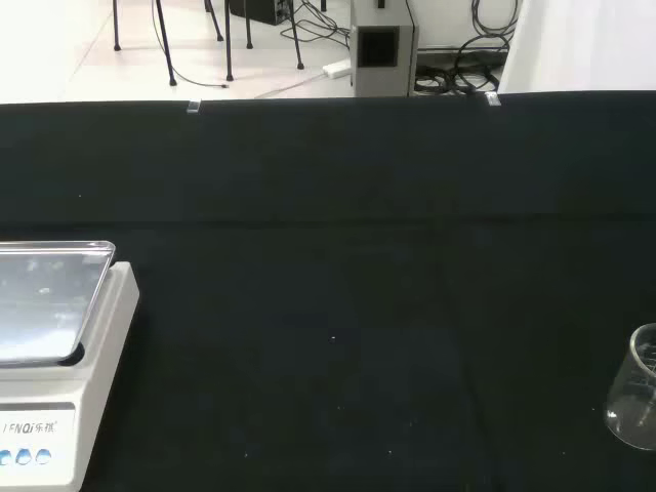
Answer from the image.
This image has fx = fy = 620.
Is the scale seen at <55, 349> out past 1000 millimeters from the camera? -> No
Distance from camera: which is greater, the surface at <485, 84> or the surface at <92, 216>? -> surface at <485, 84>
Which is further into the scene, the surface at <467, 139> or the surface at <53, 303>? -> surface at <467, 139>
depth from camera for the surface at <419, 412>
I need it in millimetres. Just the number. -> 590
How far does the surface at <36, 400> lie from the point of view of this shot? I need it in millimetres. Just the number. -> 536
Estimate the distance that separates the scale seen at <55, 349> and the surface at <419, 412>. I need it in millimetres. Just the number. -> 333
